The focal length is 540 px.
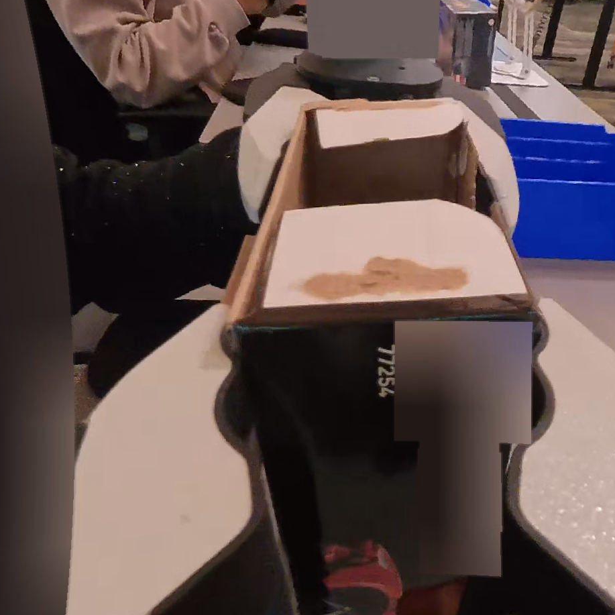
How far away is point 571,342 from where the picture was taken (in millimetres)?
101

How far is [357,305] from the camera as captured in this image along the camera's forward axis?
10.4cm

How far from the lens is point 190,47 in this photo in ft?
3.69

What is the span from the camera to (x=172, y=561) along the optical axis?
0.07 metres

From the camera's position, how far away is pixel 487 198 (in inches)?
7.81

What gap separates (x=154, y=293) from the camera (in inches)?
18.19
